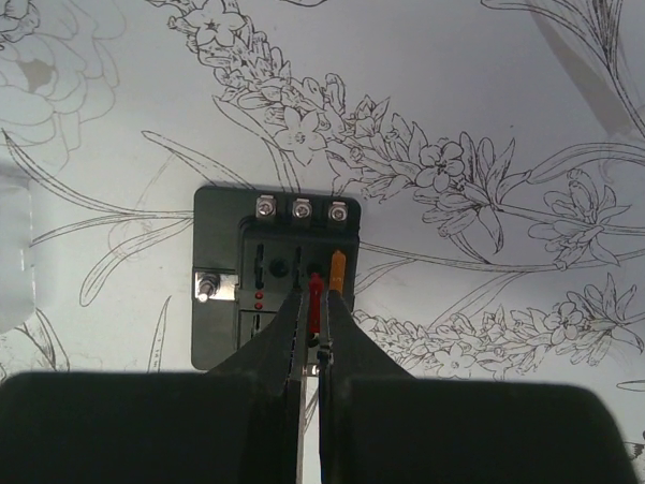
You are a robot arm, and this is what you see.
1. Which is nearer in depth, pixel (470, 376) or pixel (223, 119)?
pixel (223, 119)
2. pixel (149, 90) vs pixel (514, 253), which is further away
pixel (514, 253)
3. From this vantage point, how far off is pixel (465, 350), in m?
0.205
